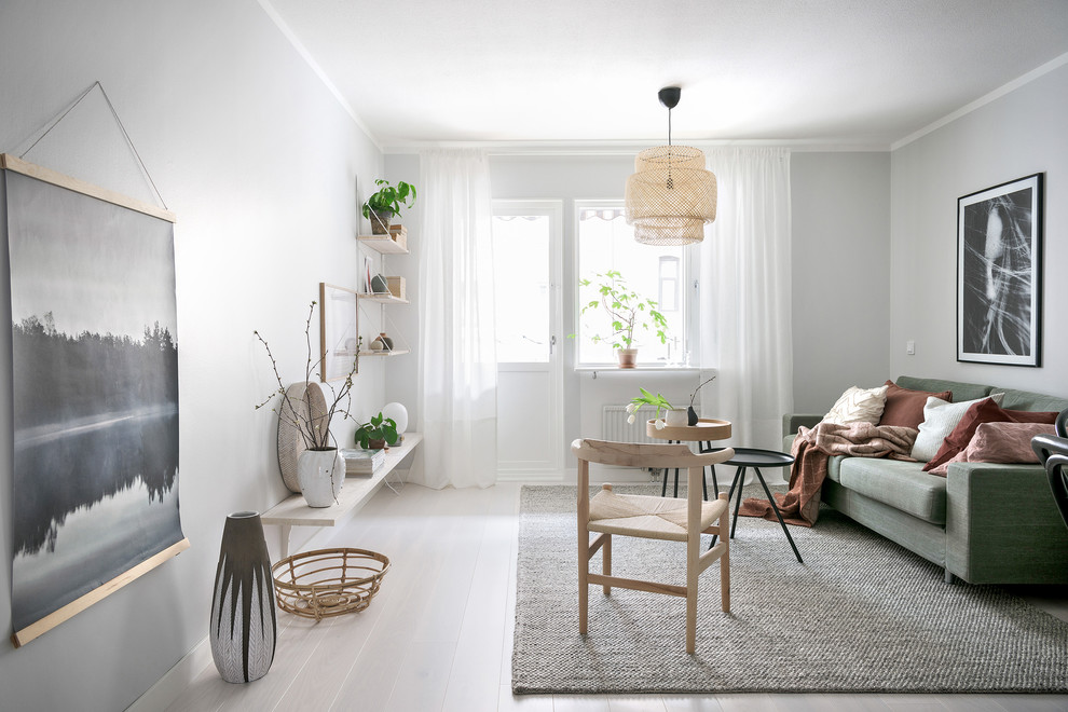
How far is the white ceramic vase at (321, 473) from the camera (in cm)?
274.6
